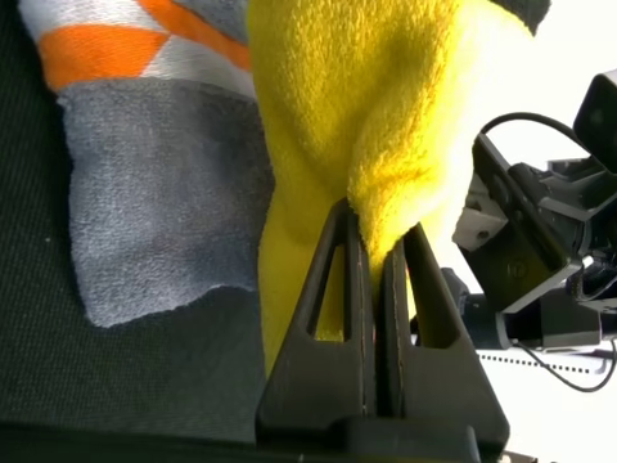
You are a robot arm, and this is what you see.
Q1. How far is the grey towel at column 156, row 220 from me, looking through this camera?
[A] 319 millimetres [B] 645 millimetres [C] 1304 millimetres [D] 158 millimetres
A1. D

Q2. Which one is more in the foreground, the yellow cloth at column 360, row 116 or pixel column 44, row 198?
[A] pixel column 44, row 198 [B] the yellow cloth at column 360, row 116
A2. B

Q3. Please tell me the depth of pixel column 61, row 314 as seen from the camera.
[A] 461 millimetres [B] 323 millimetres [C] 226 millimetres [D] 158 millimetres
A3. D

Q4. What's the distance to pixel column 23, row 54 from the camera position?
[A] 90 millimetres [B] 147 millimetres
A4. B

